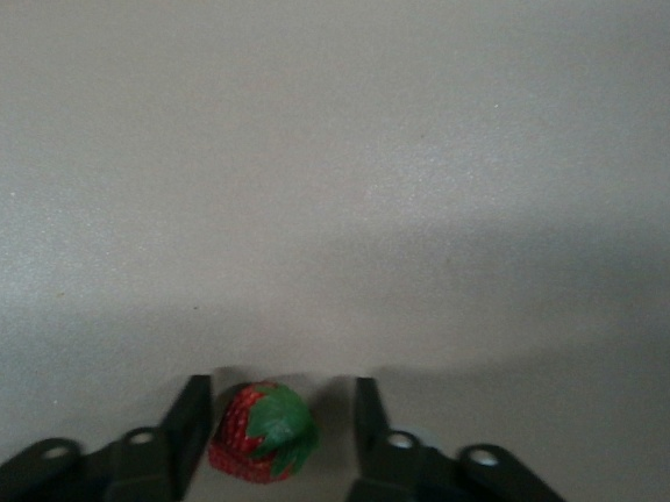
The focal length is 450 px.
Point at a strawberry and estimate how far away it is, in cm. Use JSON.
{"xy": [264, 439], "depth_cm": 14.2}
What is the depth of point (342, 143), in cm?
16.8
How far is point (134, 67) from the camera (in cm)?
16.4
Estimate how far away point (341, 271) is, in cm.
16.6
